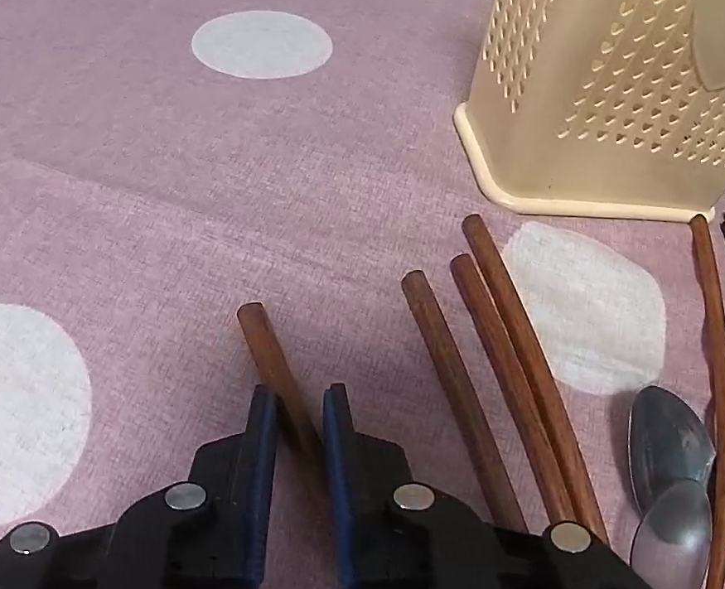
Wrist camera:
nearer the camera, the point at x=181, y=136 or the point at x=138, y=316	point at x=138, y=316
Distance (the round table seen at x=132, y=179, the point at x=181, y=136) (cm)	2.8
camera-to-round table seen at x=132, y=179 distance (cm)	16.3
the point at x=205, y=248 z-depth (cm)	15.2
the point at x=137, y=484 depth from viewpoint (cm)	11.2
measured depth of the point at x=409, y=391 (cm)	13.8
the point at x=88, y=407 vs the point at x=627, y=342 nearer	point at x=88, y=407
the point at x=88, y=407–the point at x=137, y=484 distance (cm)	2.6
